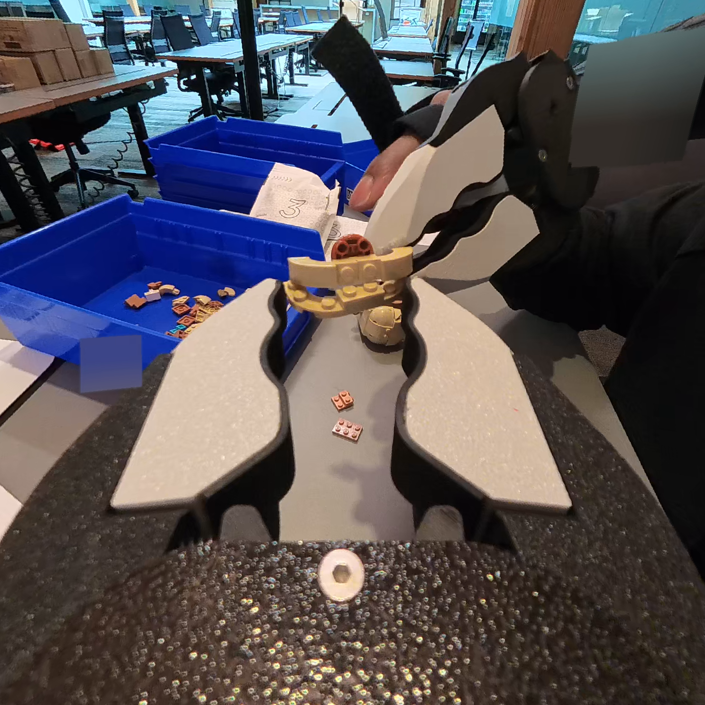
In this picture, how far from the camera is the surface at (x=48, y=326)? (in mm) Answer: About 348 mm
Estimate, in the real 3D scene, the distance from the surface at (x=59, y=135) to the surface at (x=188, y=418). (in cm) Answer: About 271.8 cm
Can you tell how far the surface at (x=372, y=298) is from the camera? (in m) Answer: About 0.133 m
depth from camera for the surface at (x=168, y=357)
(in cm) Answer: About 9.0 cm
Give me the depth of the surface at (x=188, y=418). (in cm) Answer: About 7.6 cm
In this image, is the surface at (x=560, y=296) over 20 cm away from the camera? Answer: Yes
